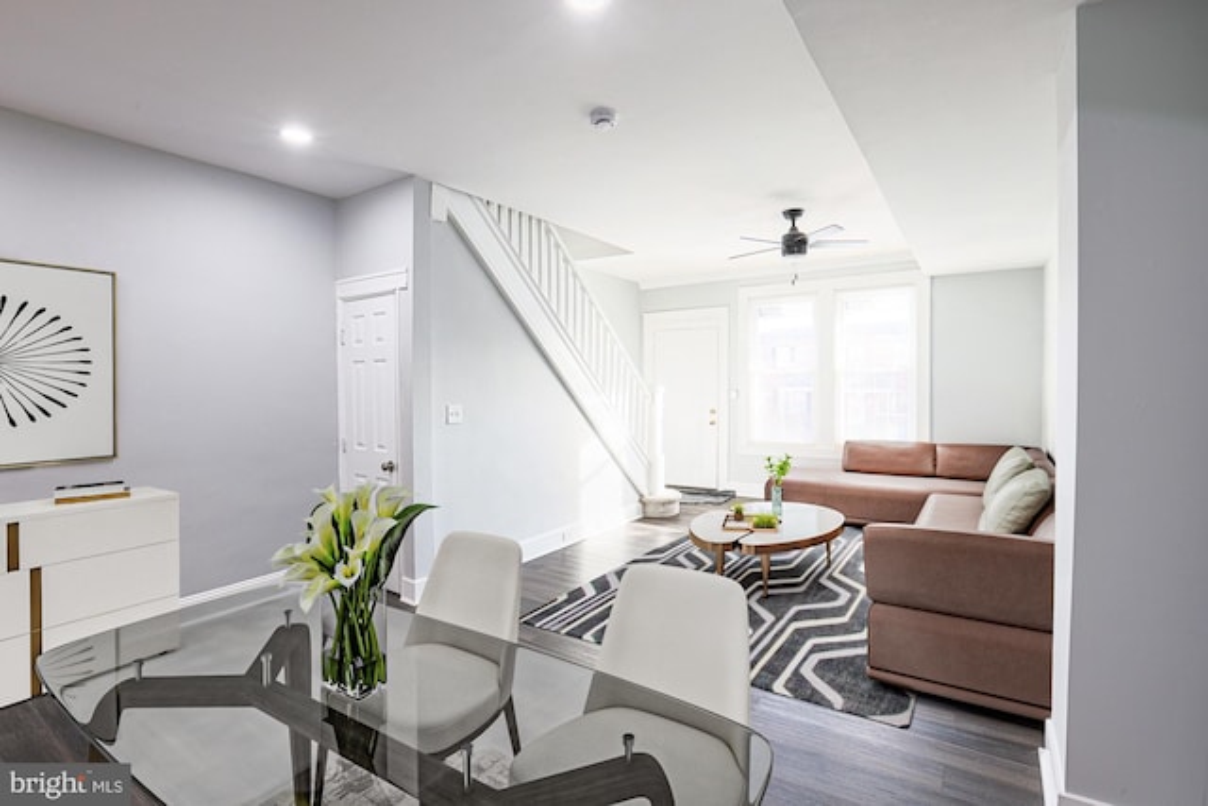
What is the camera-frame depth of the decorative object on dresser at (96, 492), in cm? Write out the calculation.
Edge pixels: (53, 496), (130, 488)
Physical span across the view ≈ 35.3 cm
Apparent span = sqrt((130 - 53)^2 + (496 - 488)^2) = 77 px
Focal length ≈ 600 px
Distance from the camera = focal length * physical span / apparent span = 600 * 35.3 / 77 = 275.1 cm
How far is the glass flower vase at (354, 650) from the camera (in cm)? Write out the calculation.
Edge pixels: (353, 601), (353, 698)
Physical span across the view ≈ 22.6 cm
Apparent span = 698 - 601 = 97 px
Distance from the camera = focal length * physical span / apparent span = 600 * 22.6 / 97 = 139.8 cm
